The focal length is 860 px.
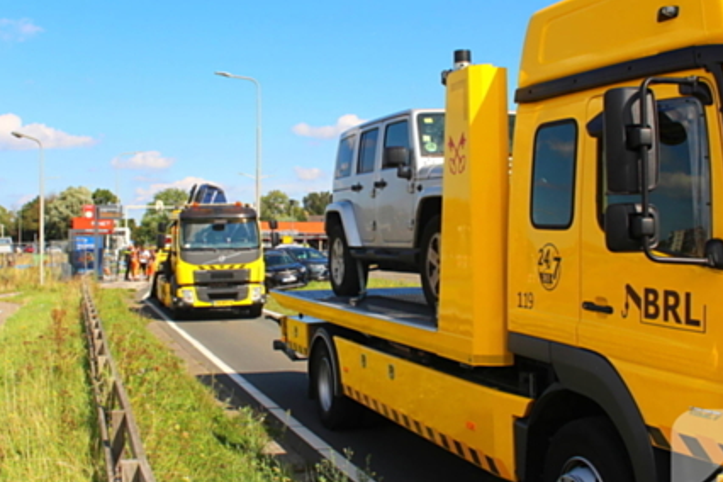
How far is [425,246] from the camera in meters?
7.54

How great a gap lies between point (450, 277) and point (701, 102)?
2449 millimetres

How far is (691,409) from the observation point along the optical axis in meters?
3.89

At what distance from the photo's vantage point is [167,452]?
7314mm

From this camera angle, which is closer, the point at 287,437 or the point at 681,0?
the point at 681,0

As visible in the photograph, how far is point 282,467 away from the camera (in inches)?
278

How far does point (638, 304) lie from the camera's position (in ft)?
14.1

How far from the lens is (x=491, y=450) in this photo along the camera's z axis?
5548mm

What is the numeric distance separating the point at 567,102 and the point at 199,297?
57.3 ft

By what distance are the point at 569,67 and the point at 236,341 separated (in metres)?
12.9

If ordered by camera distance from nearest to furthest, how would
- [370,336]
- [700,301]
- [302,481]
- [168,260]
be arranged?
[700,301], [302,481], [370,336], [168,260]

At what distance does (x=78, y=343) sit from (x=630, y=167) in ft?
43.3

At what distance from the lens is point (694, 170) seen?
4028 millimetres

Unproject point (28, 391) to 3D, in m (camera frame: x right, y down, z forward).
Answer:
(-4.09, 1.84, 10.59)

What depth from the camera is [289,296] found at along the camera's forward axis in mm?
10375

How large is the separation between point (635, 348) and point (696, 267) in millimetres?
575

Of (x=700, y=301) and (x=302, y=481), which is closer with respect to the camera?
(x=700, y=301)

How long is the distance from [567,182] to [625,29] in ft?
2.93

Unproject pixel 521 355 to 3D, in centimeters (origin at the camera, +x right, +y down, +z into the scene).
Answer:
(99, 71, 542)

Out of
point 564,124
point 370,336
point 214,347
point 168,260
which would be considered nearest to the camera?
point 564,124

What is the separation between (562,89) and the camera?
505 centimetres

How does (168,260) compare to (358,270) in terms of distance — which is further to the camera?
(168,260)

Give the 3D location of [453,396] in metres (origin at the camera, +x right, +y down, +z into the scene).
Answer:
(0.64, 1.08, 6.10)
